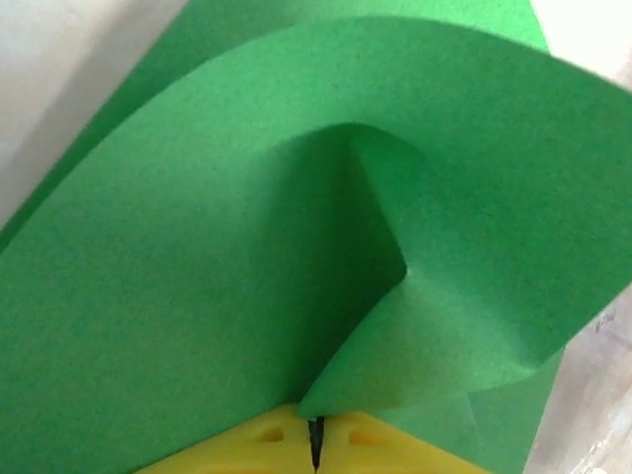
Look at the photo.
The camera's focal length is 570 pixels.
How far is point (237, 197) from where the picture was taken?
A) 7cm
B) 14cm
A) 7cm
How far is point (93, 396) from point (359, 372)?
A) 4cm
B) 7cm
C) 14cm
A) 4cm
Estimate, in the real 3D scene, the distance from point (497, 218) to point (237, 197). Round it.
3cm
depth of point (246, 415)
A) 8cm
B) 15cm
A) 8cm
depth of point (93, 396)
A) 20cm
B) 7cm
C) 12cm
B) 7cm
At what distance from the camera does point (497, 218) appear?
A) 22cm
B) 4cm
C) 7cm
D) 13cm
C) 7cm
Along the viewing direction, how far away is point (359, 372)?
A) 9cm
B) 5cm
A) 9cm
